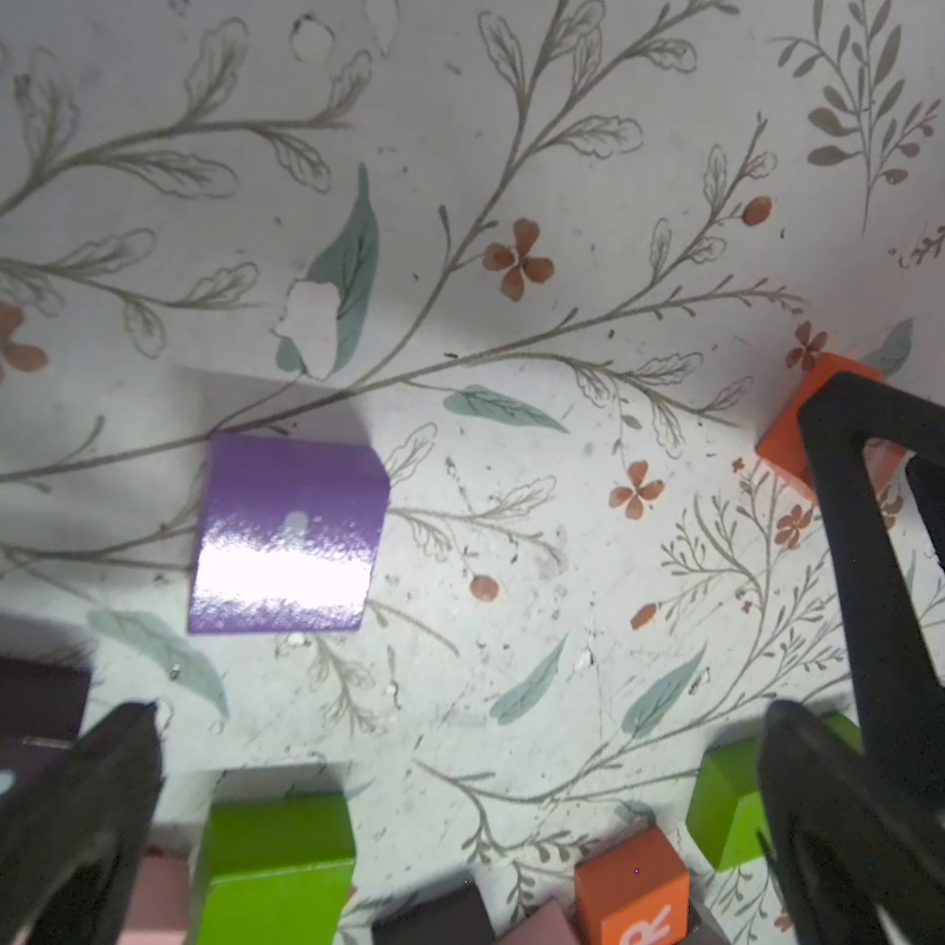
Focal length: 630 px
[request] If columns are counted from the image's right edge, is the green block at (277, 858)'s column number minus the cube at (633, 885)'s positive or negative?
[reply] positive
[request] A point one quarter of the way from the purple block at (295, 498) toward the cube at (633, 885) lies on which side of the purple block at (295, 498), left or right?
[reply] right
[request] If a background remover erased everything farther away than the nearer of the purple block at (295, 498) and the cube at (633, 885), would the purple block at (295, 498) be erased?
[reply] no
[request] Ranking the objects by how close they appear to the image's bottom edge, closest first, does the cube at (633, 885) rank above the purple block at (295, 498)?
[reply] yes
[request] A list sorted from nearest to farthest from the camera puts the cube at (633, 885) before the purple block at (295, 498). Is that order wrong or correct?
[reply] wrong
